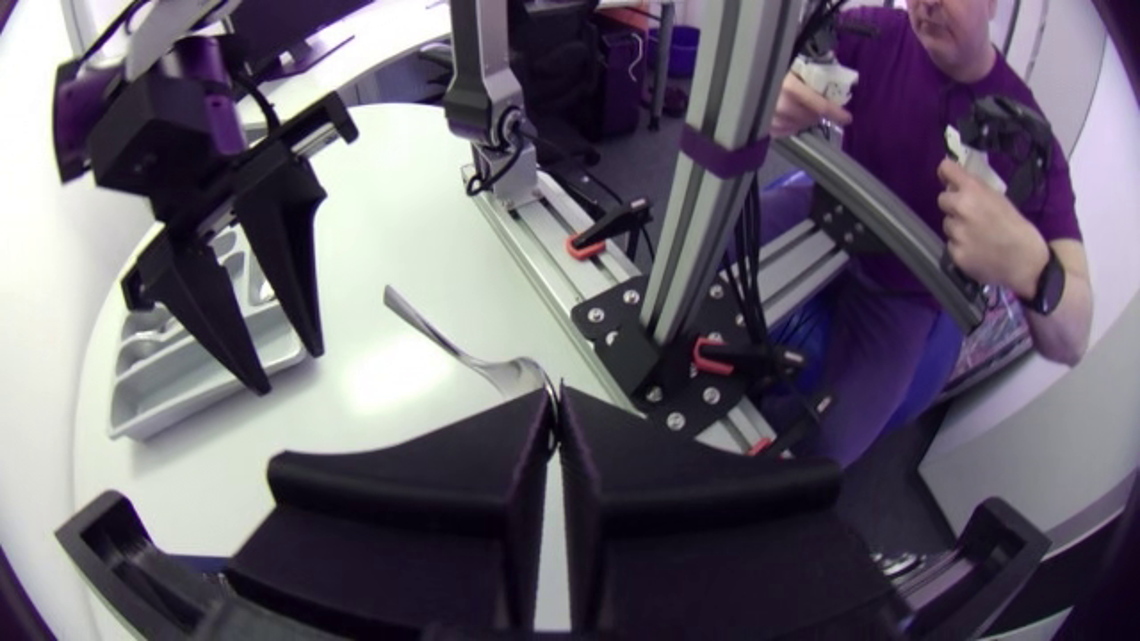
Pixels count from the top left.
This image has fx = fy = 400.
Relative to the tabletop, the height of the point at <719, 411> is 4.8 centimetres.
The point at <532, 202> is 4.0 centimetres above the tabletop.
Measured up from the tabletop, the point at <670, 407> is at 4.8 centimetres.
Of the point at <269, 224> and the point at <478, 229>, the point at <269, 224> is higher.
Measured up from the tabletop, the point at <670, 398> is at 4.8 centimetres.
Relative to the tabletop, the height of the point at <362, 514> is 30.9 centimetres.
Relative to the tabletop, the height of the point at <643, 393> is 4.7 centimetres.
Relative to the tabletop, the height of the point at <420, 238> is 0.0 centimetres.
